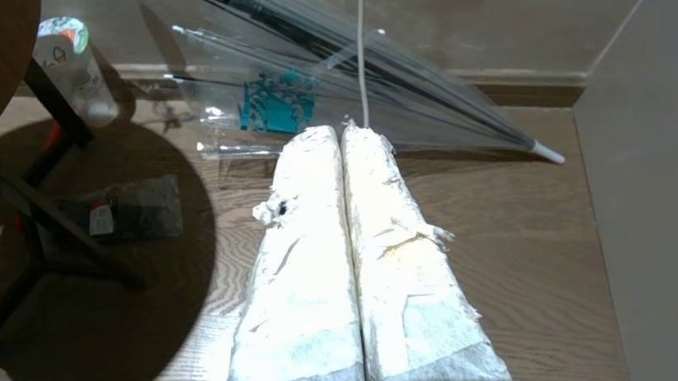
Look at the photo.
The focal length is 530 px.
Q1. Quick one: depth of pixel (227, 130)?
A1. approx. 78.4 cm

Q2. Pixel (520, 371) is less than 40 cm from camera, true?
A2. no

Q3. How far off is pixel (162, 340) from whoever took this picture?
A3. approx. 71.0 cm

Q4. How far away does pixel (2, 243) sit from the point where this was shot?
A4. approx. 77.5 cm

